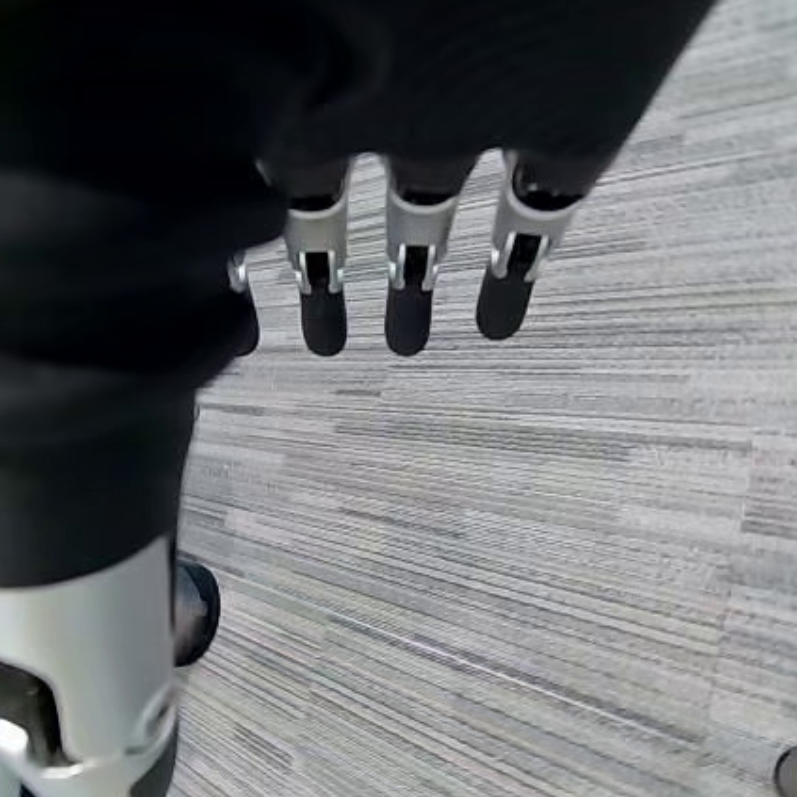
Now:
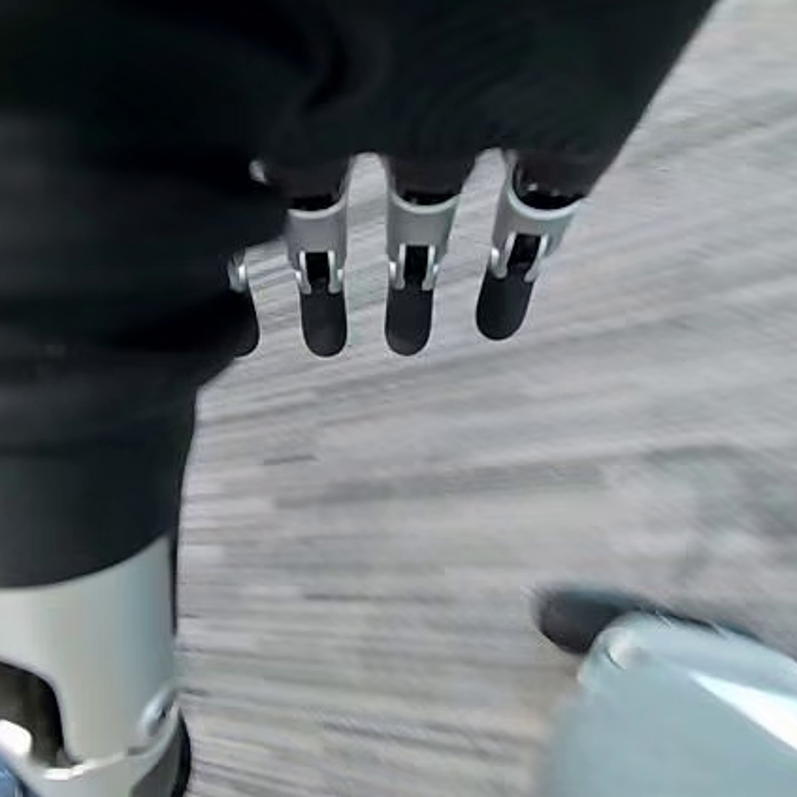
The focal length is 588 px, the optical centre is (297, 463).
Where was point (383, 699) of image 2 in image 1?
[348, 589]
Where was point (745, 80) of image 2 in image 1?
[787, 100]
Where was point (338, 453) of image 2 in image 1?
[362, 378]
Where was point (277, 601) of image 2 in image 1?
[282, 496]
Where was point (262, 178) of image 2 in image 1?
on the gripper
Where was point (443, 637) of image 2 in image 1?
[410, 545]
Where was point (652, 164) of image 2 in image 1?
[689, 163]
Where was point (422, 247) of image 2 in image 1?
on the gripper
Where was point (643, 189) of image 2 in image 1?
[675, 183]
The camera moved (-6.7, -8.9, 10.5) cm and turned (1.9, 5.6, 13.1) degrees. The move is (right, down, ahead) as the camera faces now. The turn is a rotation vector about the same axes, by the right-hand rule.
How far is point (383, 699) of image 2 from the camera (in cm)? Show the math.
In image 1: (348, 589)
Lens distortion: small
With the camera's turn undone = (348, 589) rotated by (-1.9, -5.6, -13.1) degrees = (321, 600)
Parallax in y = 600 − 699 = -99 px
Pixels from centre = 600 − 463 = 137 px
Depth = (focal length × move down − pixels from centre × move ahead) / parallax = (588 × (-8.9) − 137 × 10.5) / (-99) = (-5233.2 − 1438.5) / (-99) = -6671.7 / (-99) = 67.4 cm
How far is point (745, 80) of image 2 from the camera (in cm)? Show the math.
In image 1: (787, 100)
Lens distortion: small
With the camera's turn undone = (787, 100) rotated by (-1.9, -5.6, -13.1) degrees = (606, 62)
Parallax in x = 606 − 745 = -139 px
Pixels from centre = 606 − 297 = 309 px
Depth = (focal length × move right − pixels from centre × move ahead) / parallax = (588 × (-6.7) − 309 × 10.5) / (-139) = (-3939.6 − 3244.5) / (-139) = -7184.1 / (-139) = 51.7 cm
